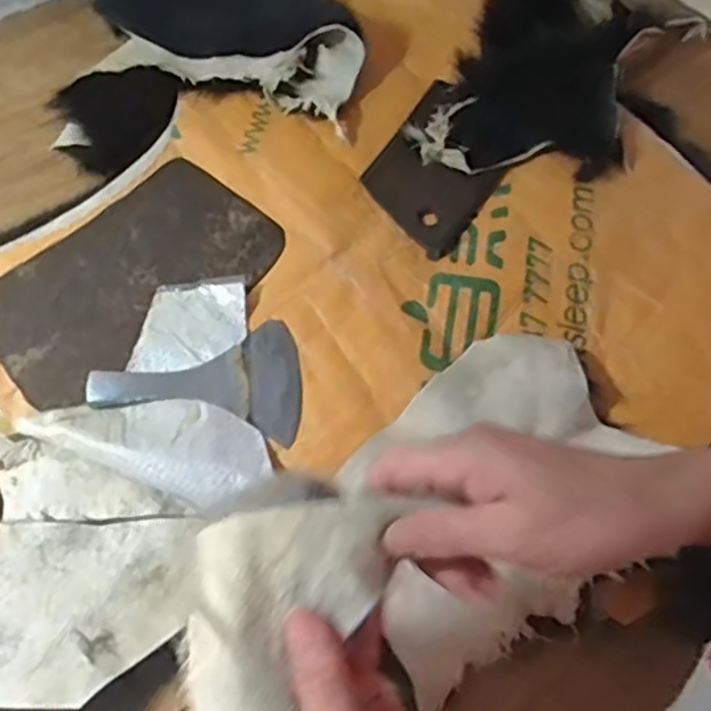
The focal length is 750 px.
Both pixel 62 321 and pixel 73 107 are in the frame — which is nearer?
pixel 62 321

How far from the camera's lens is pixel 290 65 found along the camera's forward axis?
608mm

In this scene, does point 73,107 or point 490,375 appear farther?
point 73,107

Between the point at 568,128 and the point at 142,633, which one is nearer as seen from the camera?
the point at 142,633

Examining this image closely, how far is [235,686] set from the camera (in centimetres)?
31.2

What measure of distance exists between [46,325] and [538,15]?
1.605 feet

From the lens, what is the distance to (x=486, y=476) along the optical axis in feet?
1.090

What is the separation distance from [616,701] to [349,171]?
1.346 ft

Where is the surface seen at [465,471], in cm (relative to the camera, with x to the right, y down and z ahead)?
(4.9, 5.1, 33.7)

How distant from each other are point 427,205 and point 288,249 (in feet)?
0.383

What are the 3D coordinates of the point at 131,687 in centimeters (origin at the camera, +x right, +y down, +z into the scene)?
(-12.5, 18.5, 42.4)

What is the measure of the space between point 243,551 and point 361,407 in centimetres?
18.8

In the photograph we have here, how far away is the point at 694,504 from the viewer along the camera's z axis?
331 millimetres

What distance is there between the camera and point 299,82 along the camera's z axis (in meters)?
0.611

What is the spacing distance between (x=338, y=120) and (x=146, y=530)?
0.353 meters

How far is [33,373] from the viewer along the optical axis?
496 millimetres

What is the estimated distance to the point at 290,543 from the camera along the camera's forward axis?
13.19 inches

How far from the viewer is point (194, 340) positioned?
51.4 centimetres

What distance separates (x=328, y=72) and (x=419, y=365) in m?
0.268

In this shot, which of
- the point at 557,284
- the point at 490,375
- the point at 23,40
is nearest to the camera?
the point at 490,375

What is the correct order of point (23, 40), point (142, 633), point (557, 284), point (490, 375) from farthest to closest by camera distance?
1. point (23, 40)
2. point (557, 284)
3. point (490, 375)
4. point (142, 633)

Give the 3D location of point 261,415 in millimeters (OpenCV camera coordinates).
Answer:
(-62, 39, 493)

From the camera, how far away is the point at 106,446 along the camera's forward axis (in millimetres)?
465
